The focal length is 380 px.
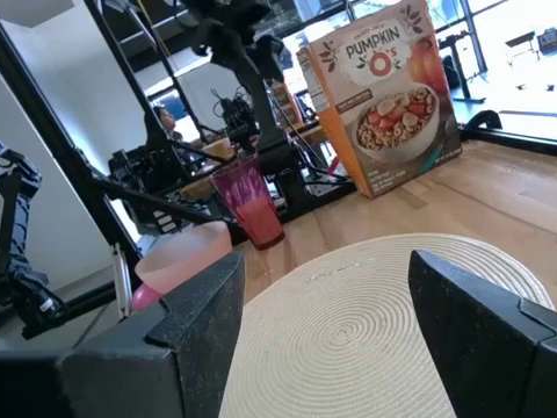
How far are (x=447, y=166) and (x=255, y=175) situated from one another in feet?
1.13

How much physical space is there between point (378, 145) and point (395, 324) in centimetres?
36.3

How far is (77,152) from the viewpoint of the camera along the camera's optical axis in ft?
2.18

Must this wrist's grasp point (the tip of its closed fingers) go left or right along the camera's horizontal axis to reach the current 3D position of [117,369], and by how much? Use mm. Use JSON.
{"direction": "left", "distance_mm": 37}

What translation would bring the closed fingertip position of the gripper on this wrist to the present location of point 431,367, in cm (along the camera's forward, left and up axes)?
(18.1, -10.3, -10.8)

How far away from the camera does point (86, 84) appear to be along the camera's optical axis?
3.76 meters

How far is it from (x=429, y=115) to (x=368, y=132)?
11.6cm

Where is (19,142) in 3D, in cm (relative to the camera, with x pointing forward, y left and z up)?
(363.8, 240.7, 62.2)

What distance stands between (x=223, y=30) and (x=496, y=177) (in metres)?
0.46

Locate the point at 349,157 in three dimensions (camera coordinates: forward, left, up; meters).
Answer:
(0.656, -0.128, 0.092)

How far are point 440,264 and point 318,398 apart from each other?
0.27 metres

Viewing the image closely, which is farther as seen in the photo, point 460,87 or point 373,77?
point 460,87

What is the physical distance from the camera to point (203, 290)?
7.9 centimetres

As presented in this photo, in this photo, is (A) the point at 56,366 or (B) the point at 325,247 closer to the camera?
(A) the point at 56,366

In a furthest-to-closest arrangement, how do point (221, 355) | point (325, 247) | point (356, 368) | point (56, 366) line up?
point (325, 247) > point (356, 368) > point (221, 355) > point (56, 366)

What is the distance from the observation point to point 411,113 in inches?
24.64

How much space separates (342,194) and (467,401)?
2.310 ft

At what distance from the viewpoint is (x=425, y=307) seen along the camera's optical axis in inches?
3.75

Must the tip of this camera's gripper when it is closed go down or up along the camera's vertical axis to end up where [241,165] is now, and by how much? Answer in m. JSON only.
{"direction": "up", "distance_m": 0.096}

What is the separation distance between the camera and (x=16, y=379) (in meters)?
0.03

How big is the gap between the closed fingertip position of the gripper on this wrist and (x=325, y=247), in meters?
0.48

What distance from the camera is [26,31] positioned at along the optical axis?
11.940 feet

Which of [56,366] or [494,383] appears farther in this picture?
[494,383]

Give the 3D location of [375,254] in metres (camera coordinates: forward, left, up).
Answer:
(0.490, -0.130, -0.061)

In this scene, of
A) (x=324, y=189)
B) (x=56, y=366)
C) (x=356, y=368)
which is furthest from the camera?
(x=324, y=189)

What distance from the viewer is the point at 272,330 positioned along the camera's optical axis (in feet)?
1.46

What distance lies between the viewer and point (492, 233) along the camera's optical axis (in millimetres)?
408
